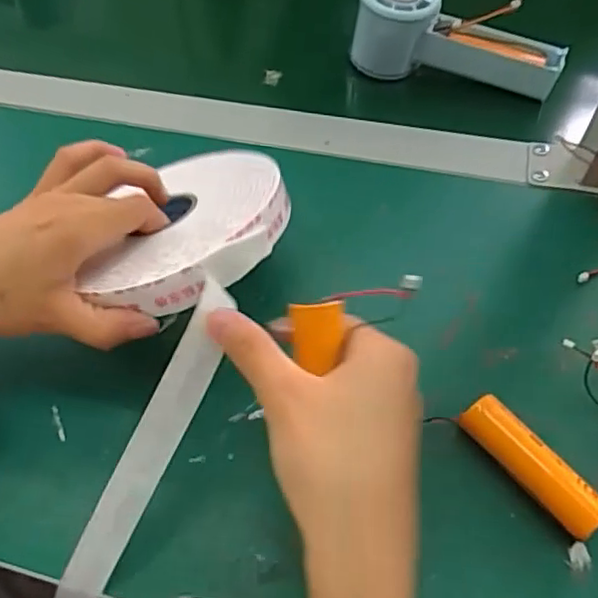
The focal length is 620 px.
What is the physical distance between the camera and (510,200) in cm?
40.4

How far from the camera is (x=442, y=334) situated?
13.98 inches

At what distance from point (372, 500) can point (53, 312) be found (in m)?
0.163

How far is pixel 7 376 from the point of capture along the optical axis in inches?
12.78

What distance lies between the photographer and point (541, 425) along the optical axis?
319 mm

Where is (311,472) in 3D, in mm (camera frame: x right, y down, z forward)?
(3, 60, 214)

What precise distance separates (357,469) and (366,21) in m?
0.358

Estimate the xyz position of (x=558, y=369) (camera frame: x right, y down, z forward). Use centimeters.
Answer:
(13.2, 3.7, 33.3)

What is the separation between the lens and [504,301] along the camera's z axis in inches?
14.32

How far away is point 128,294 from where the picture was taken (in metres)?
0.278

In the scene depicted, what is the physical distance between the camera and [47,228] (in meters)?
0.271

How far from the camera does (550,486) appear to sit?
0.954 feet

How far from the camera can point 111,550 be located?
269 mm

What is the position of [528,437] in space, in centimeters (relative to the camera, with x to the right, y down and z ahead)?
(10.5, 6.5, 30.1)
